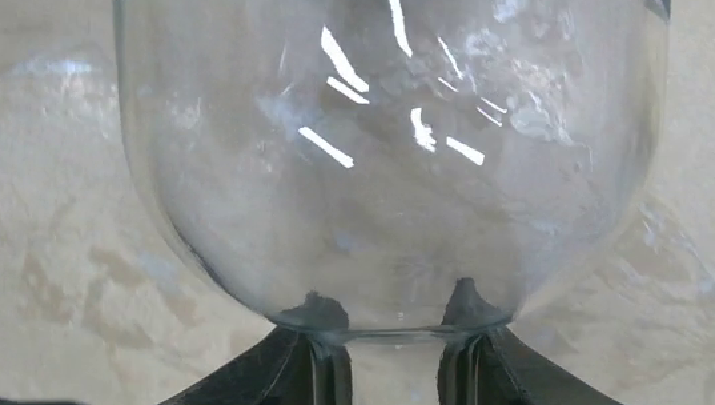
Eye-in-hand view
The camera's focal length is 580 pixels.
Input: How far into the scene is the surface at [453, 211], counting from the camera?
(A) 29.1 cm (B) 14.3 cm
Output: (B) 14.3 cm
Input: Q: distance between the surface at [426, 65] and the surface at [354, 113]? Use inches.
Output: 0.8 in
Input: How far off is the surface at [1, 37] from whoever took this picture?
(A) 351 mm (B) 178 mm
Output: (B) 178 mm
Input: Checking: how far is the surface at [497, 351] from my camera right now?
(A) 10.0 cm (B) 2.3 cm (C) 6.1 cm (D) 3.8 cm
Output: (A) 10.0 cm
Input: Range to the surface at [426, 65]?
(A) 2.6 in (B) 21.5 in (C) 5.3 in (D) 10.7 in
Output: (C) 5.3 in
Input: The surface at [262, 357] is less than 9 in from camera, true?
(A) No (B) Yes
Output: (B) Yes
